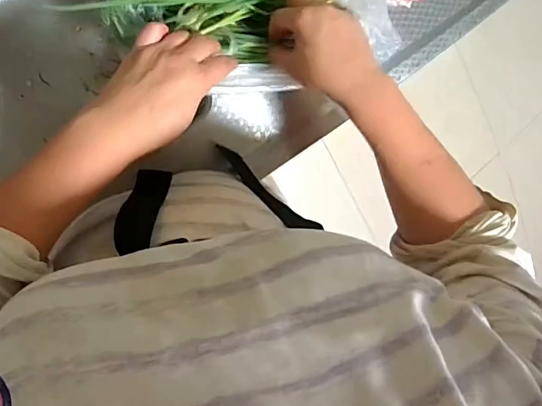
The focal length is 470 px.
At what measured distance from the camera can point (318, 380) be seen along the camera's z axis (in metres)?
0.207

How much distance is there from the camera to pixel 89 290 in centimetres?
23.7

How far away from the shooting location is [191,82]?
1.160 feet

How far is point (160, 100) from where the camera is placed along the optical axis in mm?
337

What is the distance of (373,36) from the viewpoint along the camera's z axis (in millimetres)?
452

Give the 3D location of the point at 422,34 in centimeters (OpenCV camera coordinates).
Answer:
(20.1, -20.6, 54.9)

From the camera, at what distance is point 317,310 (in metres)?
0.235

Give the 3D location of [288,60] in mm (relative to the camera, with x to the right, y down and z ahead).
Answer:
(18, -134, 429)

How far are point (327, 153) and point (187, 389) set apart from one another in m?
1.239

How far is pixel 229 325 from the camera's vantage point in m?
0.224

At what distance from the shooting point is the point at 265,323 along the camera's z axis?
0.226 meters

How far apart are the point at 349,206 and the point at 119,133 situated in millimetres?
958

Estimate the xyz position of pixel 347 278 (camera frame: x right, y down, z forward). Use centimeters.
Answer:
(4.2, 4.1, 24.7)

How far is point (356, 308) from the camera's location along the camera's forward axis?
0.236 m

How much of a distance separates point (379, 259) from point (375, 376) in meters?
0.077
